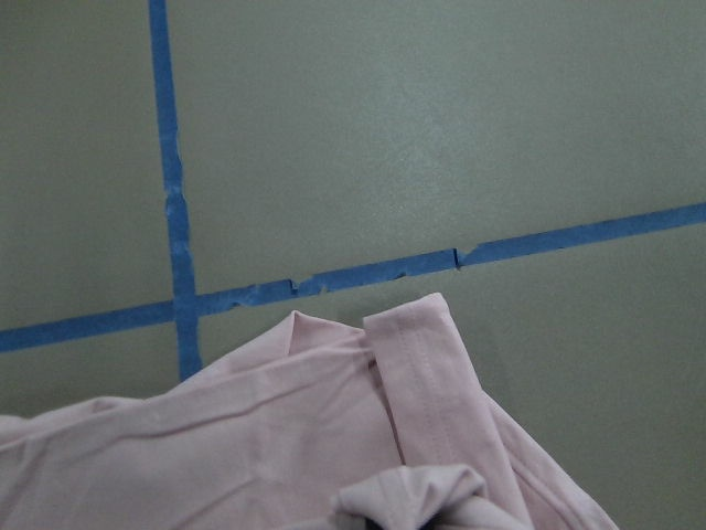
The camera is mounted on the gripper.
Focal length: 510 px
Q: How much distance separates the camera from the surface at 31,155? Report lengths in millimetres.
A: 254
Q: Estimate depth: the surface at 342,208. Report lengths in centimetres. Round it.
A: 25
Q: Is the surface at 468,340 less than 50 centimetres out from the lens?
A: Yes
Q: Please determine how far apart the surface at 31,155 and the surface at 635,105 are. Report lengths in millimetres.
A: 317
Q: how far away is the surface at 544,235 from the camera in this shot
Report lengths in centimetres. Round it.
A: 24
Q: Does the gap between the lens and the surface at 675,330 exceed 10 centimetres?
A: Yes
